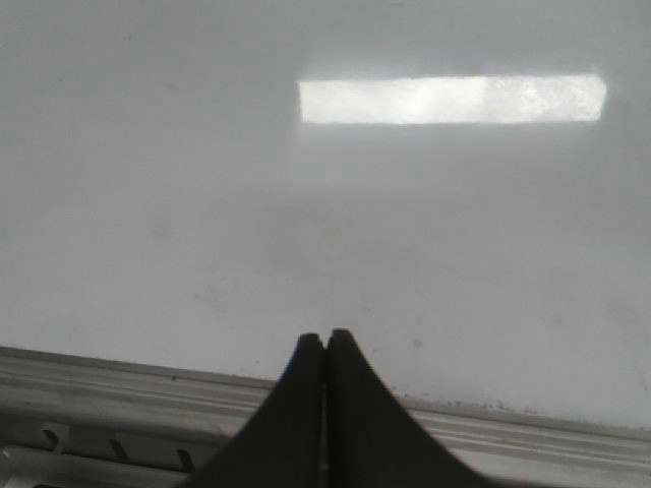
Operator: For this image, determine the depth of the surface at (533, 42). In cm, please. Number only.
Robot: 18.2
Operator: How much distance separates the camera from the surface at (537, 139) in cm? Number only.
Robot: 17.7
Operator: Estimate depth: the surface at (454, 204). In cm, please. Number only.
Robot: 17.5
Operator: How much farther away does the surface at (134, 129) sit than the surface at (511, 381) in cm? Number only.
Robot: 2.5
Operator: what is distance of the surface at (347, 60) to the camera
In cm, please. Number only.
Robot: 18.6
